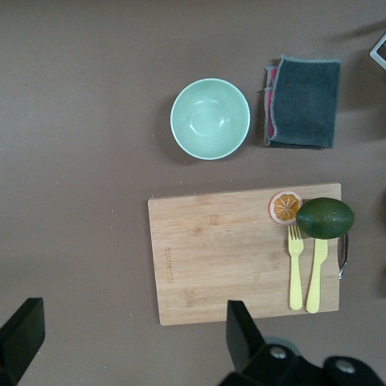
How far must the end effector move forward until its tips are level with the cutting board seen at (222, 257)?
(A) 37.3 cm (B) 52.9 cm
(A) 37.3 cm

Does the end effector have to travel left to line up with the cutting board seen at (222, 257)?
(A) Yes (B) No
(B) No

